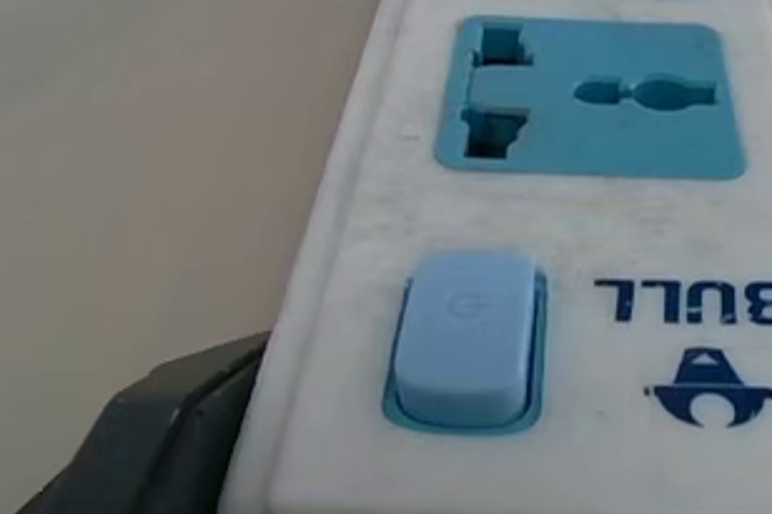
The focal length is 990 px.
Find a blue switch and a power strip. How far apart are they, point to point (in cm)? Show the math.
Blue switch: at (464, 359), depth ≈ 7.6 cm
Power strip: at (582, 442), depth ≈ 7.5 cm
Offset in the image plane ≈ 1.1 cm
Depth offset = 7.6 - 7.5 = 0.1 cm
Total distance = √(offset in the image plane² + depth offset²) = √(1.1² + 0.1²) = 1.1 cm
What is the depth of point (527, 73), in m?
0.112
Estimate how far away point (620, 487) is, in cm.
7.2
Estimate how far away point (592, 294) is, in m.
0.086
